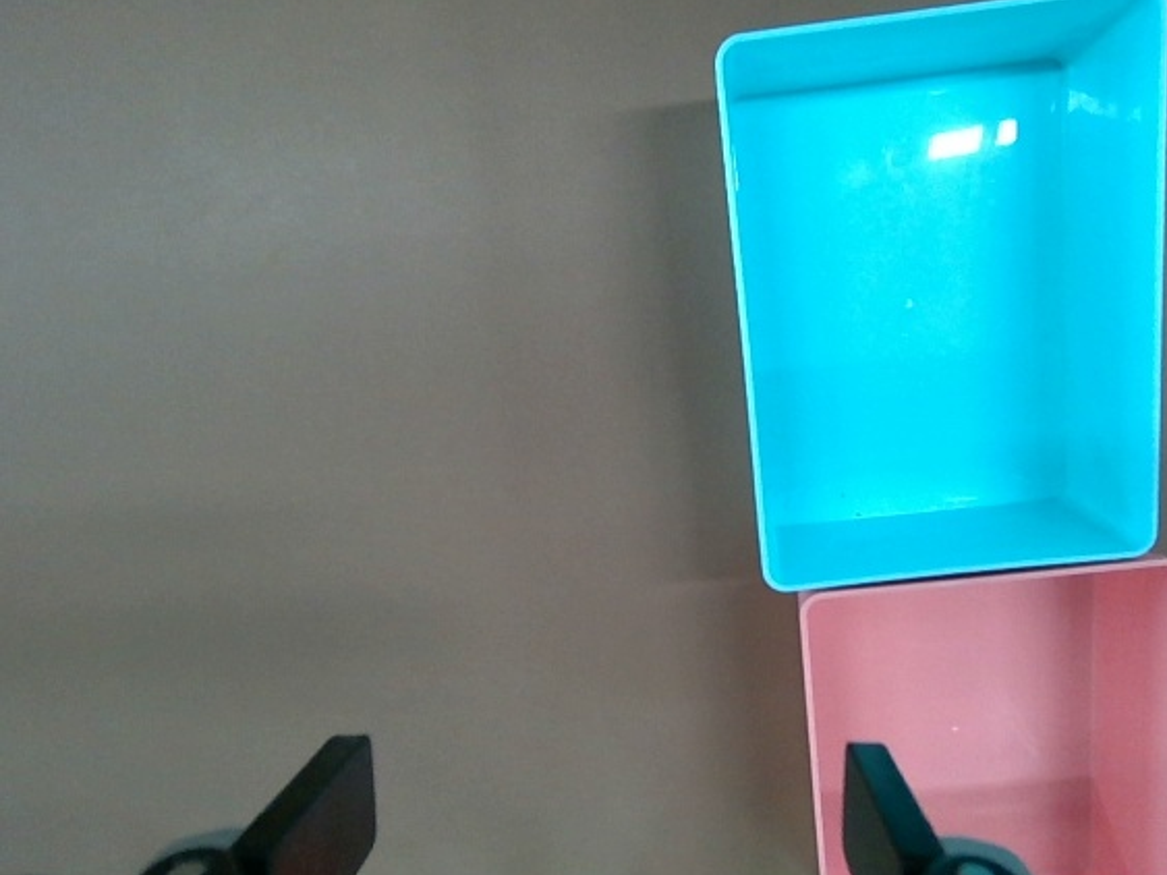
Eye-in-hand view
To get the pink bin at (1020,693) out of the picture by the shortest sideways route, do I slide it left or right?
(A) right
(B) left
(A) right
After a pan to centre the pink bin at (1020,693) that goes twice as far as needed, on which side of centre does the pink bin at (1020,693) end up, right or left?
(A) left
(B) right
(A) left
